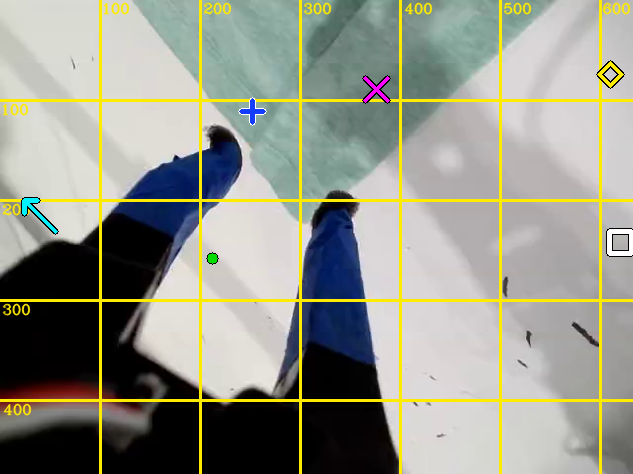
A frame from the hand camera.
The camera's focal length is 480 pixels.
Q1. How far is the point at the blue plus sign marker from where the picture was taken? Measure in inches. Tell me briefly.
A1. Looks like 10.4 inches.

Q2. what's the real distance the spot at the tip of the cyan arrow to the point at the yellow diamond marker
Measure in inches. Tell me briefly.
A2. My estimate is 17.5 inches.

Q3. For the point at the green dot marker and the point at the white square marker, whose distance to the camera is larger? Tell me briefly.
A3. The point at the green dot marker, it's more distant.

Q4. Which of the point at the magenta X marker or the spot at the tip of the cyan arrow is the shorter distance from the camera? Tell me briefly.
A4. the point at the magenta X marker

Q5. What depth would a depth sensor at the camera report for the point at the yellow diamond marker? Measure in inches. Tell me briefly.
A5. Maybe 6.9 inches.

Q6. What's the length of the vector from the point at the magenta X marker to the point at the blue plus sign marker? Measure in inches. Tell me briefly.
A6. I'd say 2.9 inches.

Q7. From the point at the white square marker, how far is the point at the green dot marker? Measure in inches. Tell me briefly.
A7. 9.5 inches or so.

